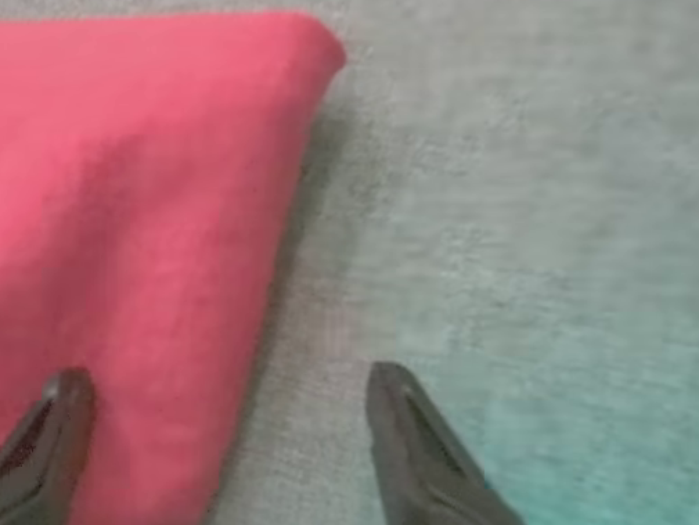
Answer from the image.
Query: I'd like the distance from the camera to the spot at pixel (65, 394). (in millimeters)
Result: 94 mm
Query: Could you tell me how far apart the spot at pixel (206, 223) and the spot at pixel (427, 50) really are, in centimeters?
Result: 5.3 cm
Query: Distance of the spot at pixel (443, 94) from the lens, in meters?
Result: 0.125 m
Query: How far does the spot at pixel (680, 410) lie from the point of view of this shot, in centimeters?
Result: 9.8 cm
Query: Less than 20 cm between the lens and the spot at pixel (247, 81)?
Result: Yes
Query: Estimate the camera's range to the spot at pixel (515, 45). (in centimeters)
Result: 12.5 cm
